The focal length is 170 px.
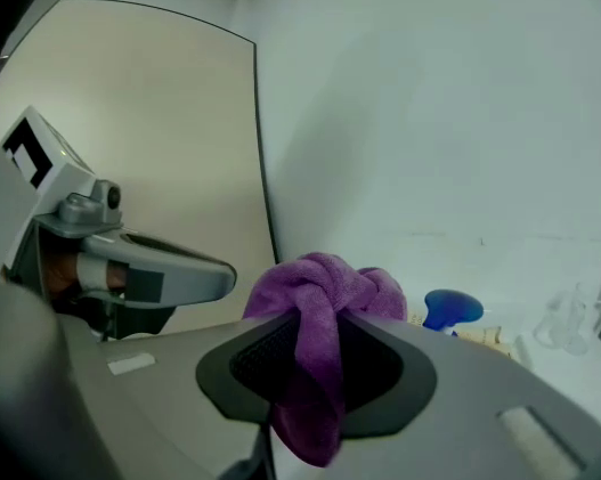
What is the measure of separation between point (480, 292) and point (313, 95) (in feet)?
1.947

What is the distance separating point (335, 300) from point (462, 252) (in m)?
0.287

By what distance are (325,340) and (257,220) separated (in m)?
0.452

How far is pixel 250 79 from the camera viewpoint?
49.0 cm

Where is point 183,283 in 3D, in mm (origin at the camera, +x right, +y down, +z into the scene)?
(-74, 27, 98)

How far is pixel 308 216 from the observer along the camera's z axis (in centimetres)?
45.8

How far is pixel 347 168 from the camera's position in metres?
0.354

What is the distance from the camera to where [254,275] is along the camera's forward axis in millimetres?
494

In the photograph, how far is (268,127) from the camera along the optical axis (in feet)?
1.677

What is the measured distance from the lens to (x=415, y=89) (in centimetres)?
21.3

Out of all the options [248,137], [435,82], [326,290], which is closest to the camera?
[326,290]

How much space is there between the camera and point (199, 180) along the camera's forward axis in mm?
416

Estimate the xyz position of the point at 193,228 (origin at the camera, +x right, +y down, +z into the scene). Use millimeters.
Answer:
(-272, -26, 409)

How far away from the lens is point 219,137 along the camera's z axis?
0.444 metres

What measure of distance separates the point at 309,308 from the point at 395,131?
0.347 m

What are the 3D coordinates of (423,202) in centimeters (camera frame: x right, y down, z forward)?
(22.2, -6.7, 25.9)

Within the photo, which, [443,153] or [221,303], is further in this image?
[221,303]

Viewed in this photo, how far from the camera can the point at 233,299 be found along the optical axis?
45.4cm

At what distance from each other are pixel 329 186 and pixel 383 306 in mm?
342

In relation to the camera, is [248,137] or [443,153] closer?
[443,153]

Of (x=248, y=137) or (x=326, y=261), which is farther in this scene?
(x=248, y=137)

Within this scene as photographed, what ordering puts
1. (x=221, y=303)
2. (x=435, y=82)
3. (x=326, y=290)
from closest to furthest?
(x=326, y=290) → (x=435, y=82) → (x=221, y=303)

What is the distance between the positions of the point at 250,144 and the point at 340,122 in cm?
30.1
